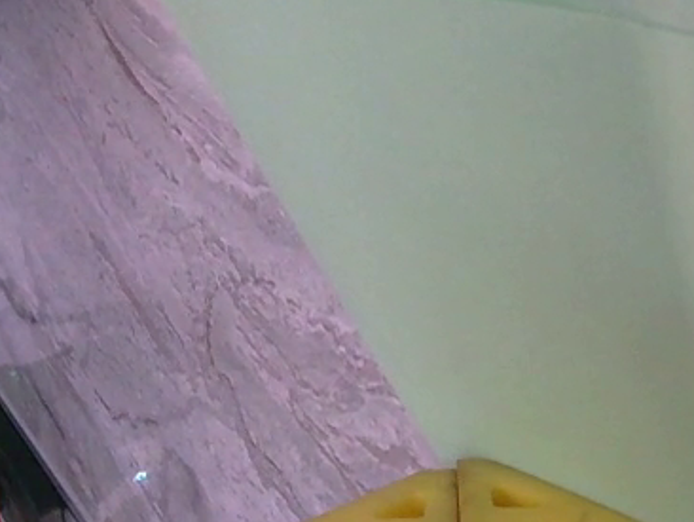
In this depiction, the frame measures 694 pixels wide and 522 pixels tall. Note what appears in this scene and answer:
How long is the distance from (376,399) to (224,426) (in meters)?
0.059

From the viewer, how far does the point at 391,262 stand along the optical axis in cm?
9.5

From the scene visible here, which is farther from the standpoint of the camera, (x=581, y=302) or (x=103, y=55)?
(x=103, y=55)

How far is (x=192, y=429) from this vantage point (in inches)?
6.82

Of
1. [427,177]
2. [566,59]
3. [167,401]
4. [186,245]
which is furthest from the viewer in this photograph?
[167,401]

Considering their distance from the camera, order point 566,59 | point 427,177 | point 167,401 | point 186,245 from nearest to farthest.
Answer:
1. point 566,59
2. point 427,177
3. point 186,245
4. point 167,401

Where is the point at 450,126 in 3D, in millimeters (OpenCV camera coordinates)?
(11, -15, 79)

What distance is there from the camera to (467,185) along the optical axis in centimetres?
8.0

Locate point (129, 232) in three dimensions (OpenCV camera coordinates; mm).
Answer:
(-46, -6, 169)

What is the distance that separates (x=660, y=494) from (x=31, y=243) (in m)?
0.213

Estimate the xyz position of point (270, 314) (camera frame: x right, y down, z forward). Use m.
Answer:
(-0.012, 0.009, 0.126)

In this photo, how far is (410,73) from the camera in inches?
3.21

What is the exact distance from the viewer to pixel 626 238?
0.213 feet

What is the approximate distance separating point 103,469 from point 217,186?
0.157 meters

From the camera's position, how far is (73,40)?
162 mm

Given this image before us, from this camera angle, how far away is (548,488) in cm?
8.1

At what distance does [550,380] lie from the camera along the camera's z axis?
7.8 centimetres

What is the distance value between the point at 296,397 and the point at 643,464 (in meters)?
0.067

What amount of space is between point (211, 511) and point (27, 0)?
0.412 feet

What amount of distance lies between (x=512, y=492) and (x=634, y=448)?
1.6 centimetres

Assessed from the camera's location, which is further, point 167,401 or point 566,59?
point 167,401

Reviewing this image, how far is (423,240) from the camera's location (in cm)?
8.8

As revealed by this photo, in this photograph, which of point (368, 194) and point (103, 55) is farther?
point (103, 55)
